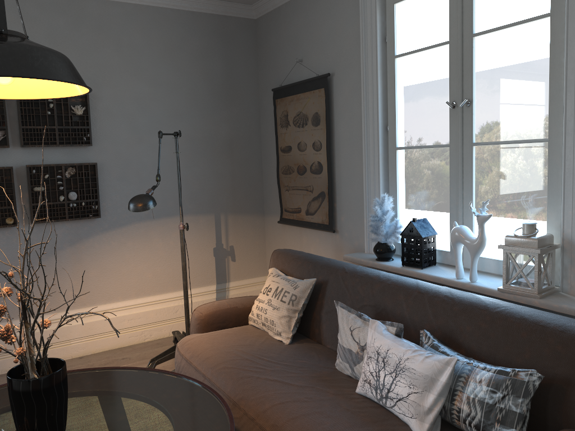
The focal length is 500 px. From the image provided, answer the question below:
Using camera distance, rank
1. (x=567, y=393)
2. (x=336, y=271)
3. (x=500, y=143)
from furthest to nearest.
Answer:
(x=336, y=271)
(x=500, y=143)
(x=567, y=393)

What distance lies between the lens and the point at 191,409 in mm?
1885

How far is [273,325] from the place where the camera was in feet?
9.08

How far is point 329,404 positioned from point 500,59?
71.5 inches

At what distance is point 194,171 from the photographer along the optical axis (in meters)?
4.17

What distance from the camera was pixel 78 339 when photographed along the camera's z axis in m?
3.74

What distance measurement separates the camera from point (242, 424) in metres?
2.09

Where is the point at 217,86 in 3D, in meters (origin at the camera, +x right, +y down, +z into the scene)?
(-0.59, -1.07, 4.22)

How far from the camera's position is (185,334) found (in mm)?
3629

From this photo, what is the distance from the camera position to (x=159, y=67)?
3954 mm

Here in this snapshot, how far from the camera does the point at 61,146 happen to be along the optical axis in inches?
140

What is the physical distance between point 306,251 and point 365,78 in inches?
58.0

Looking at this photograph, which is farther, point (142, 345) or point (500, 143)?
point (142, 345)

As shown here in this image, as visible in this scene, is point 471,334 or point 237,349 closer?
point 471,334

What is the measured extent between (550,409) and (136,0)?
12.2ft

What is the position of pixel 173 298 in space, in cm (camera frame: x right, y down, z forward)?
(-94, 72, 413)

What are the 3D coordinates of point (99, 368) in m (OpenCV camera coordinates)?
(-0.87, 0.72, 2.30)

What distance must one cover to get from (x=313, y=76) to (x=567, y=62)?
193 centimetres

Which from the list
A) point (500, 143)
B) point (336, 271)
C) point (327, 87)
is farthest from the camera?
point (327, 87)

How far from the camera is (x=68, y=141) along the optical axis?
3585mm

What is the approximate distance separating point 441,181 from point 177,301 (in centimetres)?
240

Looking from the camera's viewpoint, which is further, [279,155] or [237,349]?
[279,155]

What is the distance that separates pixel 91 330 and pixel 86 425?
2121mm
